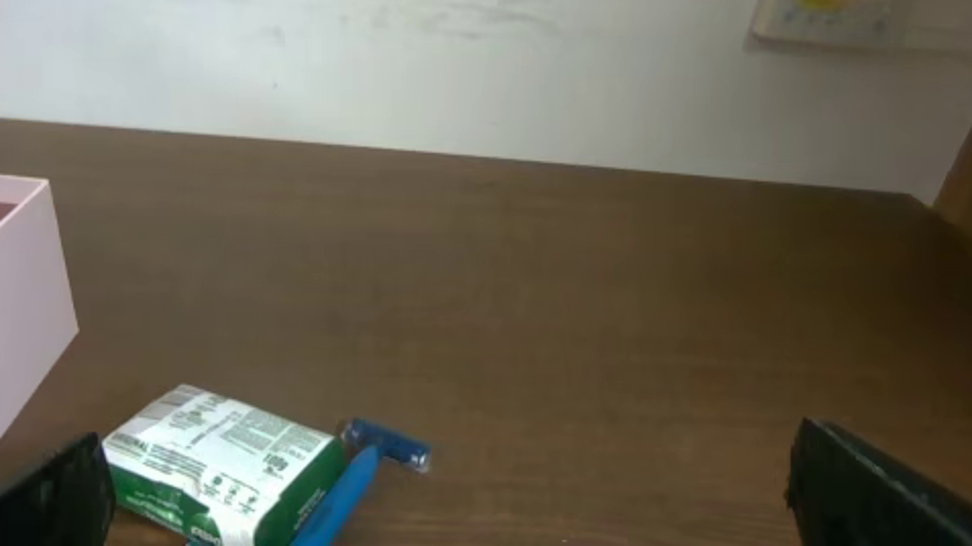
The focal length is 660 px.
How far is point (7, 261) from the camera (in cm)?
28.8
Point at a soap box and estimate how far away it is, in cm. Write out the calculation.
Position in the image: (225, 471)
Edge pixels: (183, 534), (249, 405)
Apparent size = sqrt((249 - 183)^2 + (534 - 405)^2) = 145 px
Actual size ≈ 5.4 cm
Depth = focal length * actual size / apparent size = 660 * 5.4 / 145 = 24.6 cm
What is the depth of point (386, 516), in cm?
28.0
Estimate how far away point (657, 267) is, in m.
0.493
